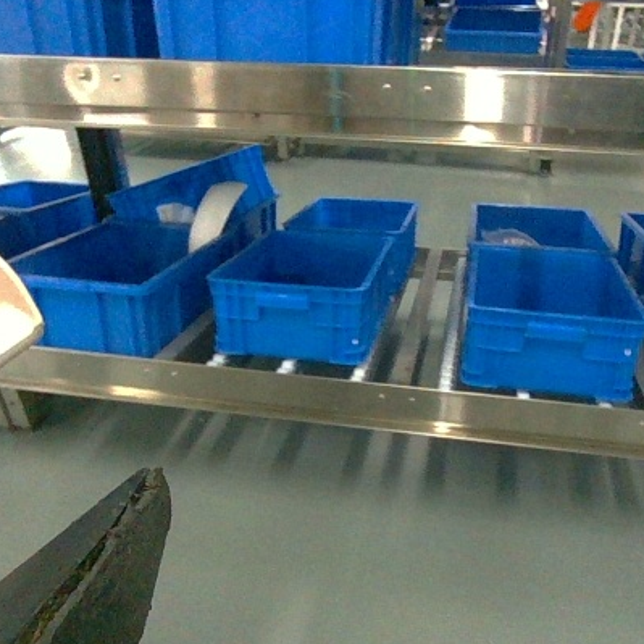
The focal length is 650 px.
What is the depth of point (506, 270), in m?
1.529
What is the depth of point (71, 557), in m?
0.076
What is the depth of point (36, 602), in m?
0.069
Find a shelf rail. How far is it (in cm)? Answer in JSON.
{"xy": [485, 414], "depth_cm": 118.1}
